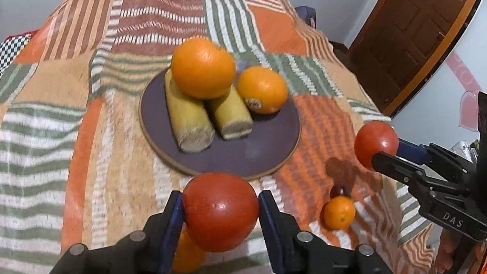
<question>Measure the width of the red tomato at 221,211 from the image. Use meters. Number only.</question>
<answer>0.039</answer>
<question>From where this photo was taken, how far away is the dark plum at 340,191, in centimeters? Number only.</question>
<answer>19.9</answer>
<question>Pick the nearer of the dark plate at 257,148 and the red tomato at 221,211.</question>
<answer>red tomato</answer>
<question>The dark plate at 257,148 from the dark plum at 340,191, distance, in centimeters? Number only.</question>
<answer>10.6</answer>
